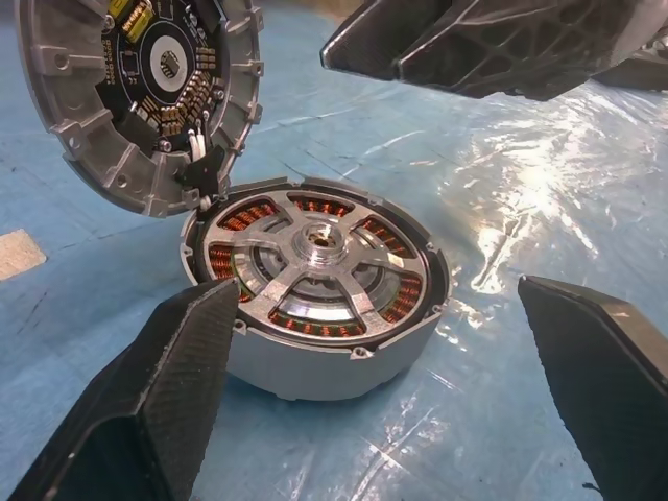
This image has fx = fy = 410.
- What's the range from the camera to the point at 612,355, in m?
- 0.068 m.
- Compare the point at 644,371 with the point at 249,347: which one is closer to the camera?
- Should be the point at 644,371.
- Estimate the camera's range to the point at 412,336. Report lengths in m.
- Roughly 0.126 m.
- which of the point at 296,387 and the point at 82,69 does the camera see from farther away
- The point at 296,387, by depth.
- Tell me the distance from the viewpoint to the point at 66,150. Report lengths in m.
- Roughly 0.099 m from the viewpoint.
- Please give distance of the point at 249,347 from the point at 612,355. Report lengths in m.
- I get 0.085 m.
